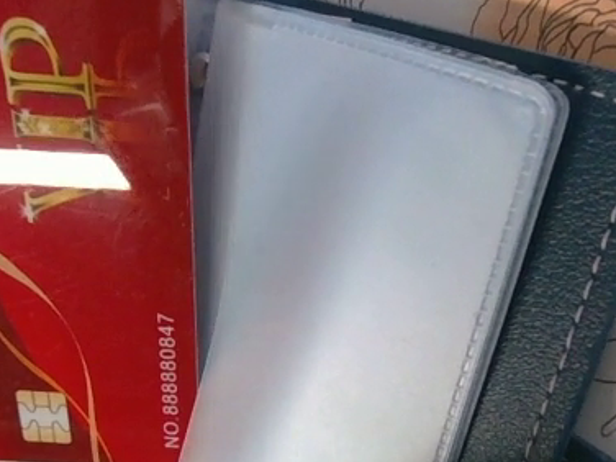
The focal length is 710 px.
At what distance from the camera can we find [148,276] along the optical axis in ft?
0.38

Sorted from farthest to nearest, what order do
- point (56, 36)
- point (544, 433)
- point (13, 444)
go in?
point (13, 444), point (56, 36), point (544, 433)

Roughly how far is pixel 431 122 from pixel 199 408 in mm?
64

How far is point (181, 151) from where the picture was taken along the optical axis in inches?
4.26

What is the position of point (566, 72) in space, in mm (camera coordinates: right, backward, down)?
(29, -78, -18)

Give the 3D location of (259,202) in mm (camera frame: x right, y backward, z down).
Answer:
(-7, -106, -4)

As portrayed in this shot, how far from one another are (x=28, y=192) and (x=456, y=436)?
0.07 meters

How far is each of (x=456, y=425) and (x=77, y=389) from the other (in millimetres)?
69

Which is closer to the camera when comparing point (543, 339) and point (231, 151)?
point (543, 339)

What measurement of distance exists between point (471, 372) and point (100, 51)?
2.62 inches

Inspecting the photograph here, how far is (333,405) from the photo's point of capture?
0.10 metres

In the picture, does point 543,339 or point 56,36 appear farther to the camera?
point 56,36

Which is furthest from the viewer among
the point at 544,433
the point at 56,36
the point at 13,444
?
the point at 13,444

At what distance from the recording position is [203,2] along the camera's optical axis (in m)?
0.11

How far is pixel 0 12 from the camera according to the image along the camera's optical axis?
0.339 ft

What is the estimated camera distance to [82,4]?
4.00 inches

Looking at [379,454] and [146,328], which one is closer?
[379,454]

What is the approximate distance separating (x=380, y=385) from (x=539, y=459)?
0.02m

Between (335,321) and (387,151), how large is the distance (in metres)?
0.03

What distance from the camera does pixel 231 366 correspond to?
11.2cm

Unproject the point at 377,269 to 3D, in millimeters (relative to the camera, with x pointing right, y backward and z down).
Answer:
(9, -92, 5)

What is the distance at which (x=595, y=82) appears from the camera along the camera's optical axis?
0.08 m

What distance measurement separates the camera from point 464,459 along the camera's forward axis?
87 mm
